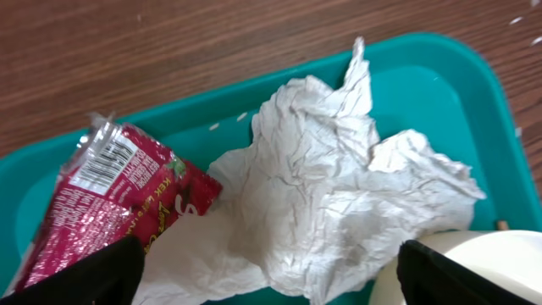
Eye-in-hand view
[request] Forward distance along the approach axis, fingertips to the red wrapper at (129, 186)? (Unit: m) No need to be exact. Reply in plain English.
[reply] The approach depth from the fingertips to the red wrapper at (129, 186) is about 0.05 m.
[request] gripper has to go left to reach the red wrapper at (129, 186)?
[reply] Yes
